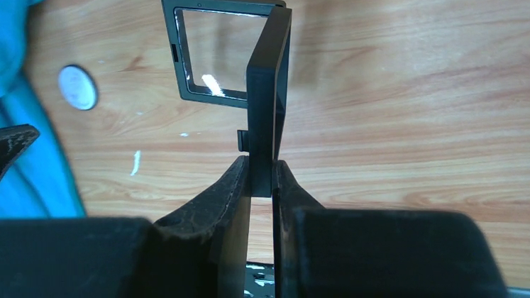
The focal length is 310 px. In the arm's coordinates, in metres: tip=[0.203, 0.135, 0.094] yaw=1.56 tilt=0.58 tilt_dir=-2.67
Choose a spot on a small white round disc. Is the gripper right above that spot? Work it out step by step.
Small white round disc: at (74, 81)
Where the gripper would land: (300, 110)
Gap right in the image ≈ -0.212 m
Gap up in the image ≈ 0.012 m
Image right, in the arm's axes = (cos(yaw), sin(yaw)) = (cos(1.56), sin(1.56)) = (0.011, 1.000)
Image up, in the arm's axes = (-sin(yaw), cos(yaw)) = (-1.000, 0.011)
Move = gap right × image right + gap up × image up = -0.212 × (0.011, 1.000) + 0.012 × (-1.000, 0.011) = (-0.014, -0.212) m
Target = tip + move = (0.203, 0.135) + (-0.014, -0.212) = (0.189, -0.077) m
Length of the move = √((-0.014)² + (-0.212)²) = 0.212 m
Lined up (within 0.02 m)? 0.212 ≥ 0.02, so no
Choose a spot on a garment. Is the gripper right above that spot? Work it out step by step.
Garment: at (35, 193)
Where the gripper would land: (300, 110)
Gap right in the image ≈ -0.321 m
Gap up in the image ≈ -0.129 m
Image right, in the arm's axes = (cos(yaw), sin(yaw)) = (cos(1.56), sin(1.56)) = (0.011, 1.000)
Image up, in the arm's axes = (-sin(yaw), cos(yaw)) = (-1.000, 0.011)
Move = gap right × image right + gap up × image up = -0.321 × (0.011, 1.000) + (-0.129) × (-1.000, 0.011) = (0.125, -0.322) m
Target = tip + move = (0.203, 0.135) + (0.125, -0.322) = (0.328, -0.187) m
Length of the move = √(0.125² + (-0.322)²) = 0.345 m
Lined up (within 0.02 m)? 0.345 ≥ 0.02, so no
